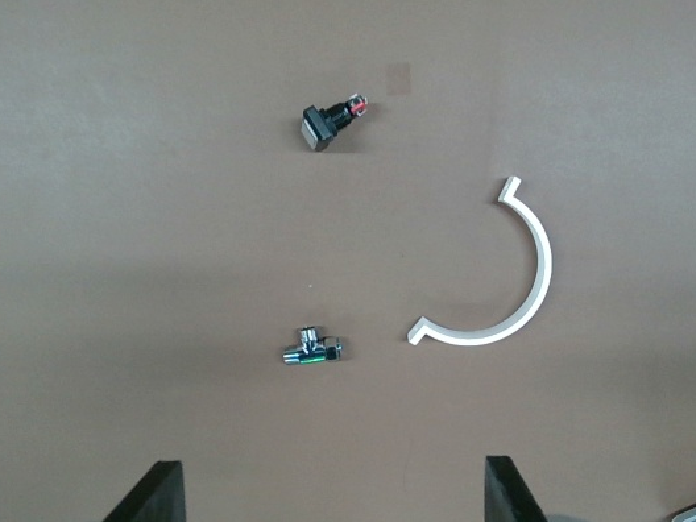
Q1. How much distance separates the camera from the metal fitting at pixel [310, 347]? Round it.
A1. The depth is 52 cm.

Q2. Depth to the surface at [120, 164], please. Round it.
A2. 52 cm.

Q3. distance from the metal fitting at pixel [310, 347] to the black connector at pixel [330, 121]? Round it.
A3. They're about 22 cm apart.

